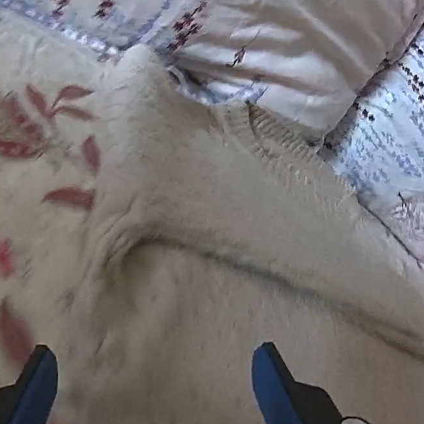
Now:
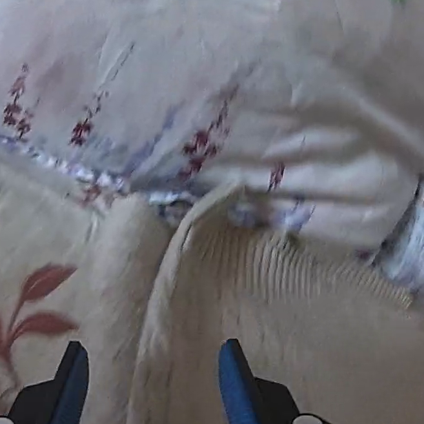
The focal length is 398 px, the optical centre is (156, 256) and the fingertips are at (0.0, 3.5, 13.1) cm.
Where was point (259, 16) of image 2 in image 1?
out of view
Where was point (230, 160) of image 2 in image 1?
[207, 38]
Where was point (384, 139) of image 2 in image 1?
[324, 45]
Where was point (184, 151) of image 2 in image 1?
[175, 27]
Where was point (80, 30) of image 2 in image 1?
out of view
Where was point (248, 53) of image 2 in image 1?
out of view
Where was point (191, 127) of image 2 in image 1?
[181, 10]
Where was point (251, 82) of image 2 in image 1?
out of view
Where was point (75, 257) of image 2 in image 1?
[93, 86]
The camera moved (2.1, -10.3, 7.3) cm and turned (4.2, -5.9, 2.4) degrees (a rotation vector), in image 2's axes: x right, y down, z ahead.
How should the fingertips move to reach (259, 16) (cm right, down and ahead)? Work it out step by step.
Match in image 1: out of view, so can't triangulate
Estimated depth ≈ 16.0 cm
Right of the camera ≈ 4.9 cm
Down from the camera ≈ -11.4 cm
From the fingertips = (right, down, depth) − fingertips = (4.9, -11.4, 16.0) − (0.0, 3.5, 13.1) = (4.9, -14.9, 2.9) cm
Between the fingers? no
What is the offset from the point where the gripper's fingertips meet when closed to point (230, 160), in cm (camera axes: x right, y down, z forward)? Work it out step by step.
Match in image 1: (207, 38)
Lens distortion: too large to triangulate
Estimated depth ≈ 22.2 cm
Right of the camera ≈ 4.3 cm
Down from the camera ≈ -5.5 cm
From the fingertips = (right, down, depth) − fingertips = (4.3, -5.5, 22.2) − (0.0, 3.5, 13.1) = (4.3, -9.0, 9.1) cm
Between the fingers? no
